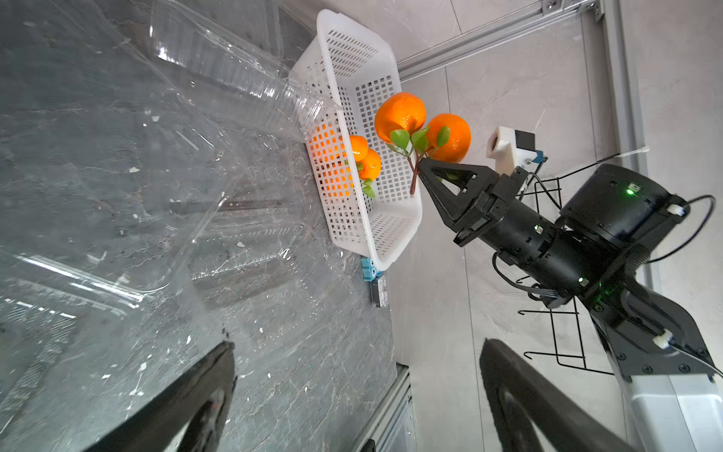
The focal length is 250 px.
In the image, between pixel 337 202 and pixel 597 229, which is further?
pixel 337 202

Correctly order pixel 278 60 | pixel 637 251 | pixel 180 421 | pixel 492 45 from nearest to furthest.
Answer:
1. pixel 180 421
2. pixel 637 251
3. pixel 278 60
4. pixel 492 45

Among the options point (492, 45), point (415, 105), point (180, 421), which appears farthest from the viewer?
point (492, 45)

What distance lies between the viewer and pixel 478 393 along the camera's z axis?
0.61m

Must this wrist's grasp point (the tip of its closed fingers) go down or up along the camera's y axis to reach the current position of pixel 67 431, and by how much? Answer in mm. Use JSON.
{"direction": "down", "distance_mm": 93}

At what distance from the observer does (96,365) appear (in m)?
0.20

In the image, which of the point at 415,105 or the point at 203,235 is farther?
the point at 415,105

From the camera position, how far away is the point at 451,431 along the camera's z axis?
2.154 feet

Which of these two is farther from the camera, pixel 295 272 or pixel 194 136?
pixel 295 272

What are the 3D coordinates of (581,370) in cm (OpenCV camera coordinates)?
(43.9, 28.8, 50.2)

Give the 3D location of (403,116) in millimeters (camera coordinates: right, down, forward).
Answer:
(51, -112, 303)

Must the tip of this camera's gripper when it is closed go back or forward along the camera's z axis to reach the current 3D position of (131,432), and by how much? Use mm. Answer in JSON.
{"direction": "back", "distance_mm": 38}

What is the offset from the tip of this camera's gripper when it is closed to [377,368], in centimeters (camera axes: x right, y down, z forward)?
(3.7, 26.3, 46.1)

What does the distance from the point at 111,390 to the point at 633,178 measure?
0.47 meters

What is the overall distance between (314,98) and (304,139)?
2.67 inches

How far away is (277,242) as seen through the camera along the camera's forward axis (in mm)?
352

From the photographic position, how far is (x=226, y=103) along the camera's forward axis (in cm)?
30.4

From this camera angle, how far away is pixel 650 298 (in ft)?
0.69

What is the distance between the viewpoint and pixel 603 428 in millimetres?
58

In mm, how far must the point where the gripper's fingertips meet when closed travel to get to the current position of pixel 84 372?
235

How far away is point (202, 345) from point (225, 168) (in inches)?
7.08

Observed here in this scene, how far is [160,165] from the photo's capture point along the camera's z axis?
0.24 meters

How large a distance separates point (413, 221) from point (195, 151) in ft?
1.33

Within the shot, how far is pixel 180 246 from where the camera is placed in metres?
0.25

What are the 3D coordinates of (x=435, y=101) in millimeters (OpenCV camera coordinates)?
(182, -262, 617)

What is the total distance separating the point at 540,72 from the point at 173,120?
62.9 centimetres

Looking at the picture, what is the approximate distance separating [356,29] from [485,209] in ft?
1.04
